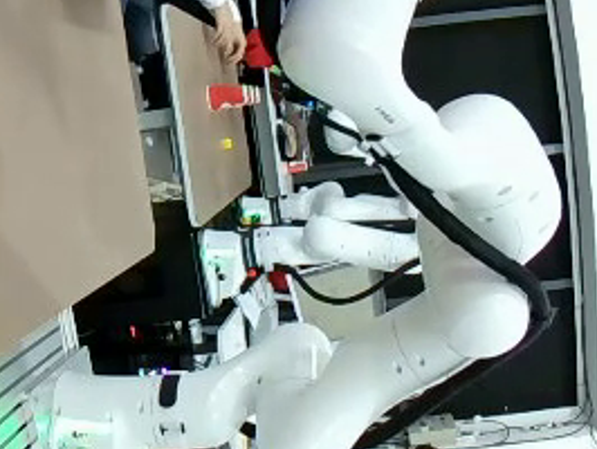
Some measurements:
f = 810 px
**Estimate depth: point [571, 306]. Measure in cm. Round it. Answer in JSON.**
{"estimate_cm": 425}

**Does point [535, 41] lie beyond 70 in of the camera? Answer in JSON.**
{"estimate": true}

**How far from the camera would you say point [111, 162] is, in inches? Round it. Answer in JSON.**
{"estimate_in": 43}

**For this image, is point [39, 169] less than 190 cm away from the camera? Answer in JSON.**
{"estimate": true}

